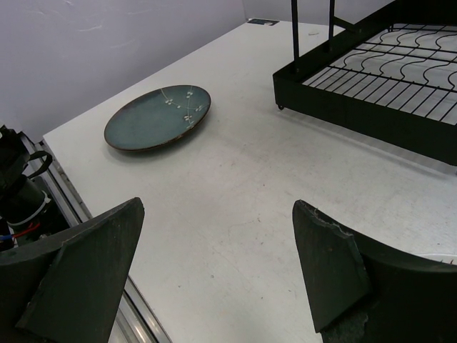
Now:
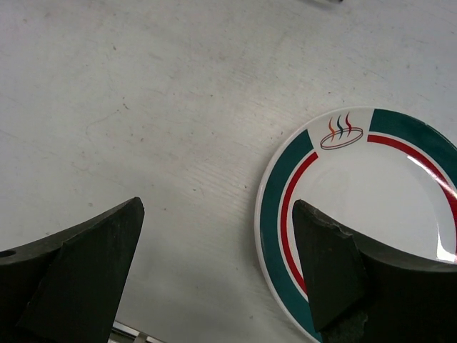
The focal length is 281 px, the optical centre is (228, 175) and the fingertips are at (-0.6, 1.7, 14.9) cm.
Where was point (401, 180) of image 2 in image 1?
out of view
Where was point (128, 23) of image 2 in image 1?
[277, 173]
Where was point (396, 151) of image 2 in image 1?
out of view
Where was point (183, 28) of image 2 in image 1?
[313, 179]
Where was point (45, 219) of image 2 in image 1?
[182, 276]
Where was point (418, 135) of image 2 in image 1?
out of view
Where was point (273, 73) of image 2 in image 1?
[380, 219]
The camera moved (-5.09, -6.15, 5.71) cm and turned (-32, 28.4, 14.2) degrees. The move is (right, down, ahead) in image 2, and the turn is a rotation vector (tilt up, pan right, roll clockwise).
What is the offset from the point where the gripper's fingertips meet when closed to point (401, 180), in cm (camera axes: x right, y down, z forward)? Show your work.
Same point in image 1: out of view, so can't triangulate
Estimated depth: about 24.7 cm
Right of the camera: about 15.4 cm
Down from the camera: about 0.4 cm
Offset = (right, down, depth) - fingertips = (15.4, 0.4, 24.7) - (-0.6, 1.7, 14.9) = (16.0, -1.3, 9.8) cm
Between the fingers? no
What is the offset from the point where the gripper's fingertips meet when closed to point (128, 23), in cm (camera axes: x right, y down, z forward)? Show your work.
Same point in image 1: (277, 173)
Lens distortion: small
With the camera's turn undone = (277, 173) rotated by (32, -28.4, -14.2) degrees = (100, -5)
Parallax in x = 100 - 128 = -28 px
Pixels from centre = 100 - 228 = -128 px
Depth = (focal length * move right - pixels from centre * move ahead) / parallax = (281 * (-5.09) - (-128) * 5.71) / (-28) = (-1430.29 - (-730.88)) / (-28) = -699.41 / (-28) = 25.0 cm
Right of the camera: about -9.0 cm
Down from the camera: about -13.7 cm
Offset = (right, down, depth) - fingertips = (-9.0, -13.7, 25.0) - (-0.6, 1.7, 14.9) = (-8.4, -15.4, 10.1) cm
Between the fingers? no
